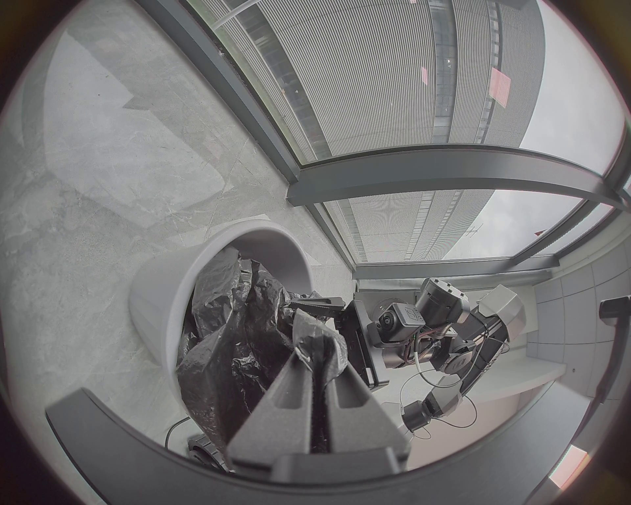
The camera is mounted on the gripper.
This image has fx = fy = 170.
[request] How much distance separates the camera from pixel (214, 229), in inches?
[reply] 14.0
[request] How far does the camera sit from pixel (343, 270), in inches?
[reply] 60.4
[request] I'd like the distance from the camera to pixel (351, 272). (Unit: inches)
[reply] 76.4
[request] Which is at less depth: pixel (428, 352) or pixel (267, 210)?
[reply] pixel (428, 352)
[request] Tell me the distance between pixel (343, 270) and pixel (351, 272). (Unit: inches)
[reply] 17.6
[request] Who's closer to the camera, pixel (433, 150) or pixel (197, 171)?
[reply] pixel (197, 171)
